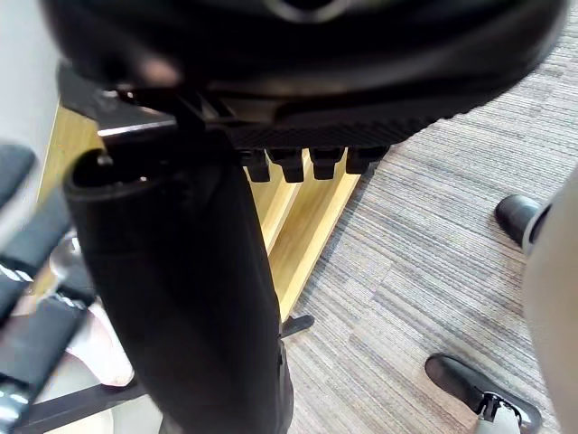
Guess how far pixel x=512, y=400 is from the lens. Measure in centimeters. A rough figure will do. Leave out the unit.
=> 45
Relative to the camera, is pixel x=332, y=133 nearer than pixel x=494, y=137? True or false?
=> True
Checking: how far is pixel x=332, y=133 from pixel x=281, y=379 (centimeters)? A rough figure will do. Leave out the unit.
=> 7
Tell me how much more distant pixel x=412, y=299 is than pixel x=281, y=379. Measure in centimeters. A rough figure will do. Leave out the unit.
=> 48
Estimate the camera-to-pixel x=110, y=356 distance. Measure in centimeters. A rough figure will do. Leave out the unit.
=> 28
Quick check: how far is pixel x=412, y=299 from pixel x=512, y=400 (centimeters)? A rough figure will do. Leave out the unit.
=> 22
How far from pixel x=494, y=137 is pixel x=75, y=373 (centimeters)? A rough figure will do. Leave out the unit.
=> 74
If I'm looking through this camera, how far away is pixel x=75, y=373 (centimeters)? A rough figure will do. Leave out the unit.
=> 31
